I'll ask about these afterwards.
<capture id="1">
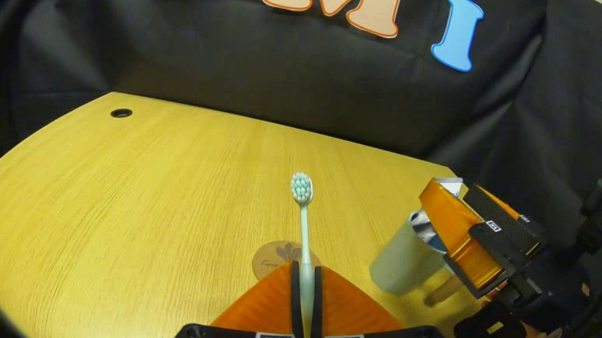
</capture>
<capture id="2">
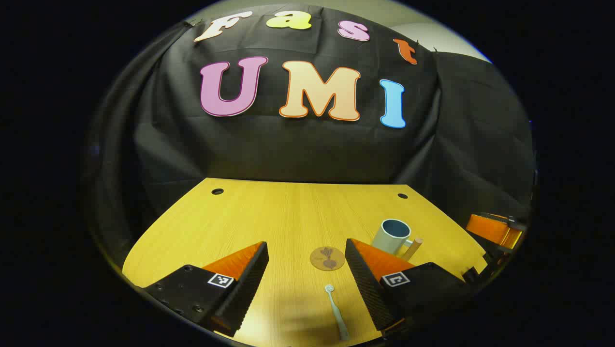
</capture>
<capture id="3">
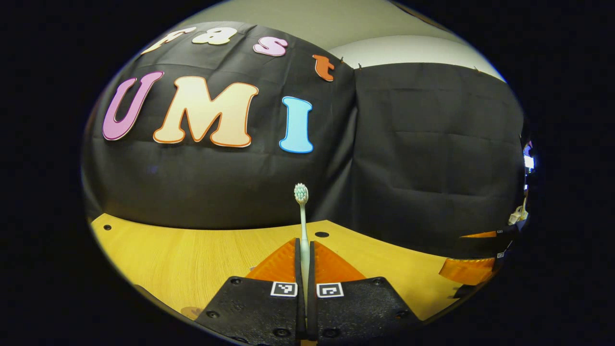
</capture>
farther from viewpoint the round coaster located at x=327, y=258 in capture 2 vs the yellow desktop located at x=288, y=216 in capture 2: yellow desktop
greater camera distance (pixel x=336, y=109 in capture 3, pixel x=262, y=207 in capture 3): pixel x=336, y=109 in capture 3
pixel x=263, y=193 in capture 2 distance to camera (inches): 22.6
